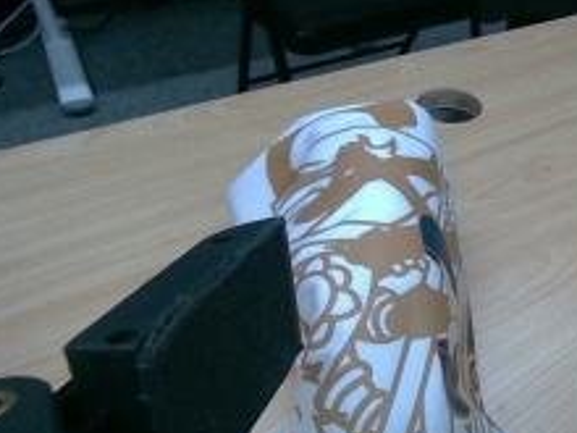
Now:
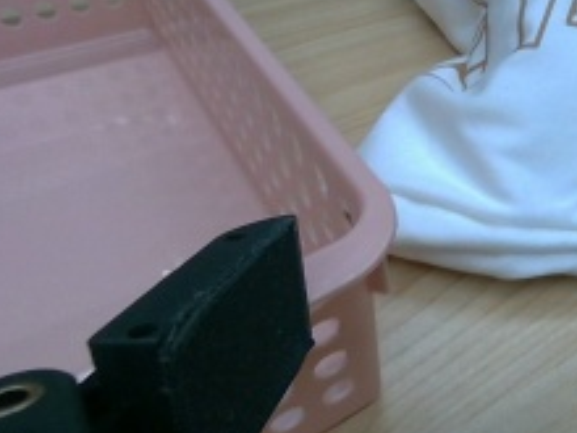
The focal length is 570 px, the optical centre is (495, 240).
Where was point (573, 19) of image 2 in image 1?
out of view
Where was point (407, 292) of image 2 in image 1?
out of view
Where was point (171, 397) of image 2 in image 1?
on the gripper
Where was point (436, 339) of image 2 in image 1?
out of view
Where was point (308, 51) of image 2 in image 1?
hidden
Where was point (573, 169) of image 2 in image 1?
out of view
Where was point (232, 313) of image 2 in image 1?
on the gripper
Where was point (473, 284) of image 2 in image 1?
out of view
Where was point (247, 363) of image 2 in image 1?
on the gripper
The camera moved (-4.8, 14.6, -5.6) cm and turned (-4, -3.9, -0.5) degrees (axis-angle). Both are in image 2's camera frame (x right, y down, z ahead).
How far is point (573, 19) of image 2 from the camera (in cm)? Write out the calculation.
Same point in image 1: out of view, so can't triangulate
Depth ≈ 21.1 cm
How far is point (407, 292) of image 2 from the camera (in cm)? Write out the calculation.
Same point in image 1: out of view, so can't triangulate
Depth ≈ 20.7 cm
